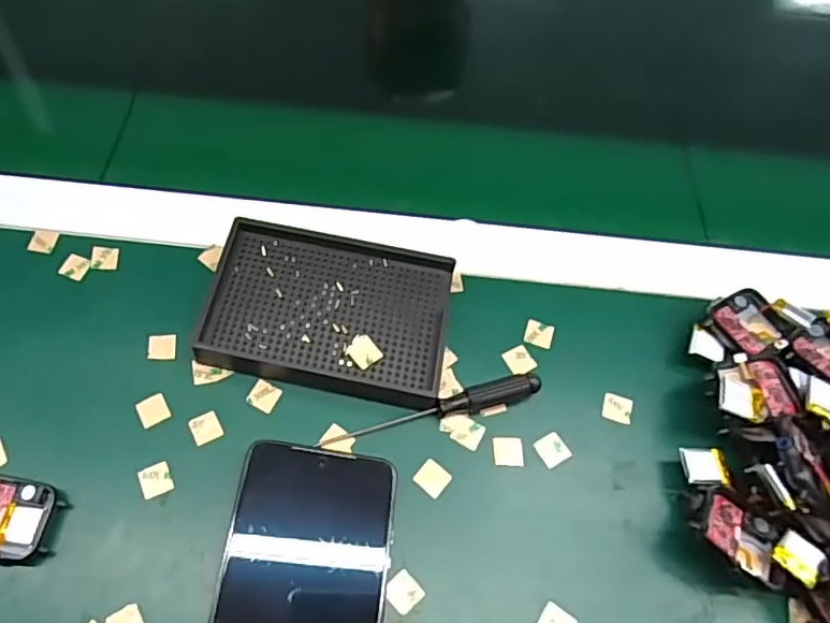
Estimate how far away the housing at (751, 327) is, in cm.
35.1
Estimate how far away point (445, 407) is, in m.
0.327
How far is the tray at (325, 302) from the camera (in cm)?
36.0
